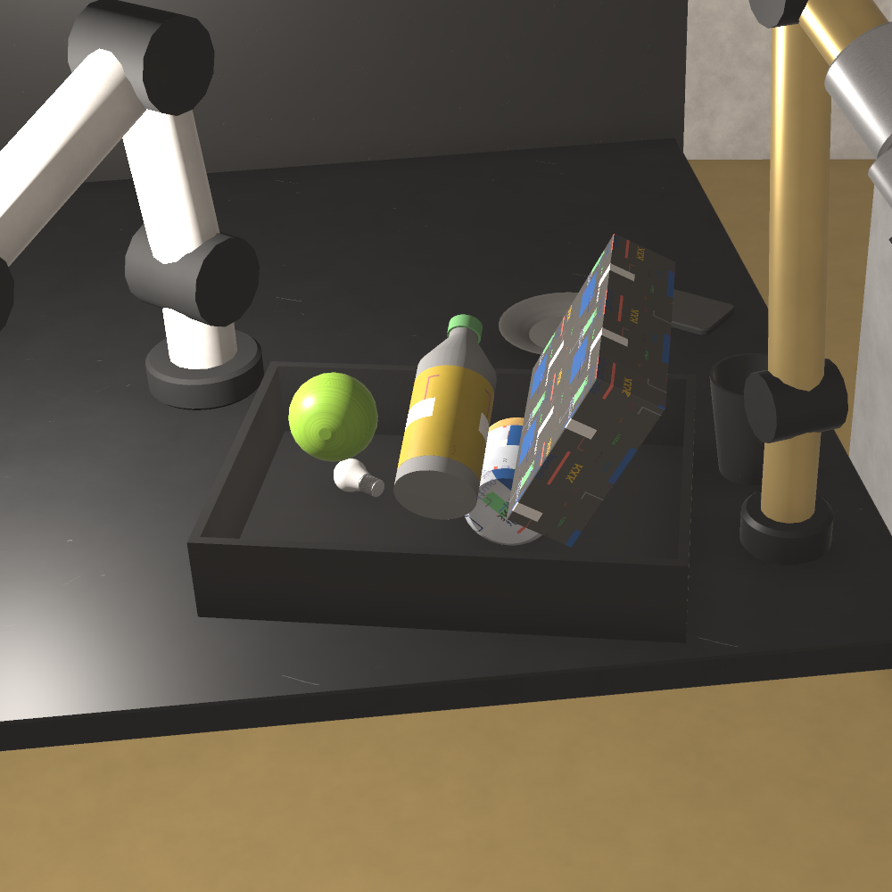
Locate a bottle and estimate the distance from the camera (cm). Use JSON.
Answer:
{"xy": [447, 425], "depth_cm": 142.9}

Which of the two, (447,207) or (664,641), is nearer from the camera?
(664,641)

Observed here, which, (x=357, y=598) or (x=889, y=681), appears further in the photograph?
(x=889, y=681)

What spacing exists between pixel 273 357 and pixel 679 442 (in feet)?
1.476

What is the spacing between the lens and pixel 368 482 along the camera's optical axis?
1553 mm

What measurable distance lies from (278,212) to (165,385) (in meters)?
0.471

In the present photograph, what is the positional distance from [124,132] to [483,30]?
0.753m

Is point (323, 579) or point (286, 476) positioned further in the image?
point (286, 476)

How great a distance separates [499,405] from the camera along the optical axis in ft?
5.333

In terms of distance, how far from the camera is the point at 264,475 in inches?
63.08

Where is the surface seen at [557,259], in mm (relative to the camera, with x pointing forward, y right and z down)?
(1978, 128, -213)

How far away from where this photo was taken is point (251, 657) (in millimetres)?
1385

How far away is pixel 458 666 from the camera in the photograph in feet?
4.475

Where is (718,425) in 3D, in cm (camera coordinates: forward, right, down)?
(154.9, 24.4, -1.9)

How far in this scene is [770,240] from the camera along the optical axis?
4.427 feet

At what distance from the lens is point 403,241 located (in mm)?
2036

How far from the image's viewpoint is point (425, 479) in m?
1.413

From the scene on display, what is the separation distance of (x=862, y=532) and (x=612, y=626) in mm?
264
